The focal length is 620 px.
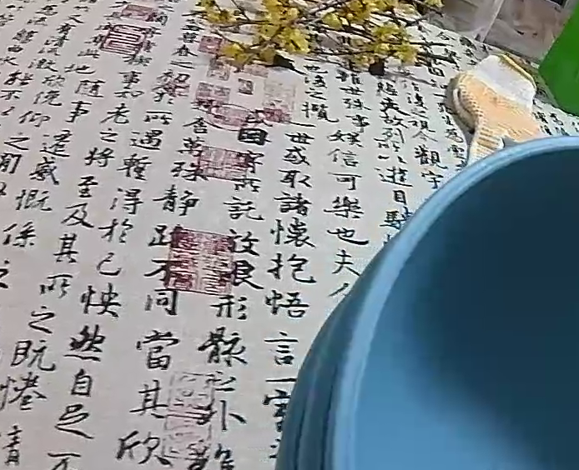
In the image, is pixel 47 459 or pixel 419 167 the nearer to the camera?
pixel 47 459

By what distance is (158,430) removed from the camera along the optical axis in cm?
28.3

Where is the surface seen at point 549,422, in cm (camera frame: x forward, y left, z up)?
(17.2, -7.9, -5.6)

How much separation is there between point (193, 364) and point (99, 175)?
15.6cm

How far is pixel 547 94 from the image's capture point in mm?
710

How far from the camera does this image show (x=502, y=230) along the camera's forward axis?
15.1cm

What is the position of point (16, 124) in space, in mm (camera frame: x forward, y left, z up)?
(417, 198, 85)

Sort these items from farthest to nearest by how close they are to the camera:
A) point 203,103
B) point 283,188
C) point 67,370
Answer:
point 203,103
point 283,188
point 67,370

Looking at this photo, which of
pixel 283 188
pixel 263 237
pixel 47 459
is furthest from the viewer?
pixel 283 188

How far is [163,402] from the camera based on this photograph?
29.4 centimetres

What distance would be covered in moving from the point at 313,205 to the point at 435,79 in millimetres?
285

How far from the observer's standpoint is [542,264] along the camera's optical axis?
0.523 ft

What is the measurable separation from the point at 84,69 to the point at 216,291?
0.825ft

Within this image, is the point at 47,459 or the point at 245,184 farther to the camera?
the point at 245,184

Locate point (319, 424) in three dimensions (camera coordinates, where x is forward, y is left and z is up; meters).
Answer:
(0.093, -0.004, -0.029)

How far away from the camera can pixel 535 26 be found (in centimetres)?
314.7

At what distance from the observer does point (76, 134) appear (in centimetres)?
42.4

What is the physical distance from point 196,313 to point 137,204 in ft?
0.300

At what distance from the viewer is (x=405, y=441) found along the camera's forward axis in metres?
0.151

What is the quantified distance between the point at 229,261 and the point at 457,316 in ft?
0.744

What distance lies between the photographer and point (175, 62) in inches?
20.61

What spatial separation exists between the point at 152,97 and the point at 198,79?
0.050 metres
